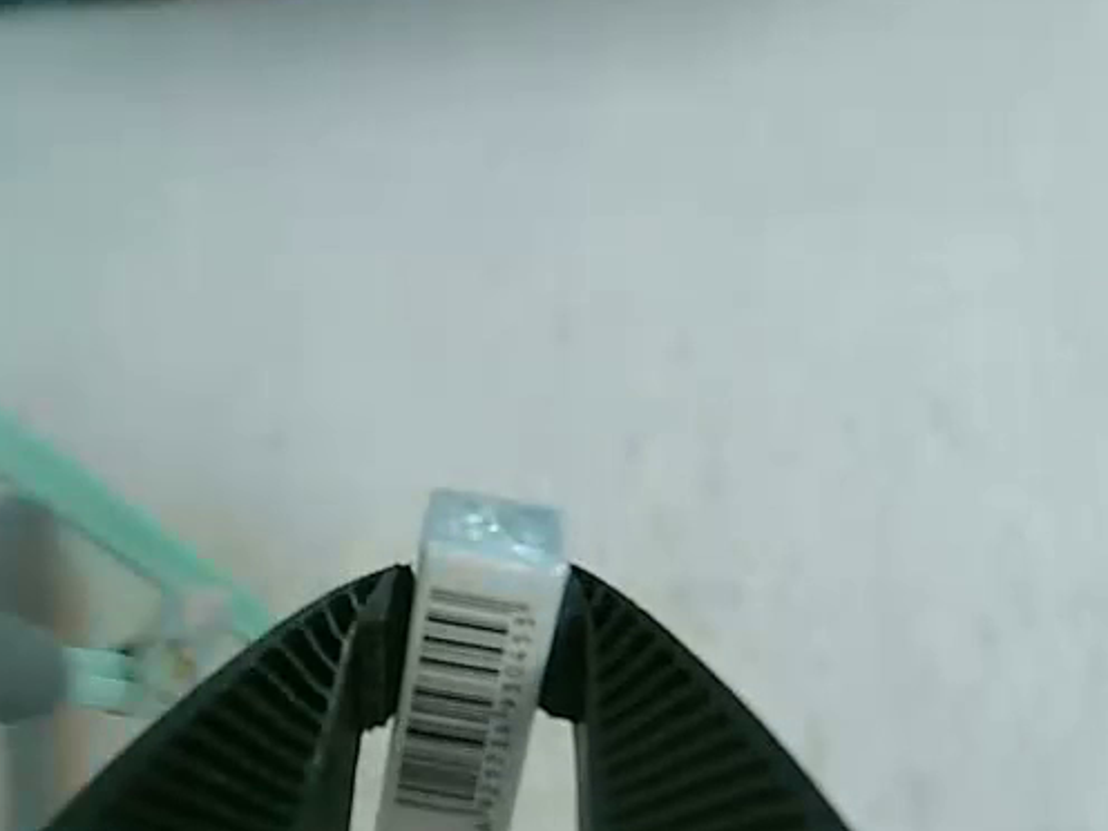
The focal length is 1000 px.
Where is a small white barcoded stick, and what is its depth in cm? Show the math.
Location: (450, 727)
Opposite edges: (396, 728), (527, 748)
Apparent size = √((527 - 396)² + (748 - 728)²) = 133 px
True size ≈ 1.7 cm
Distance from the camera = focal length × true size / apparent size = 1000 × 1.7 / 133 = 12.8 cm
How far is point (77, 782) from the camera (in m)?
0.34
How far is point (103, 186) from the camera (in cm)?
44.2
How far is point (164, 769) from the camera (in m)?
0.09
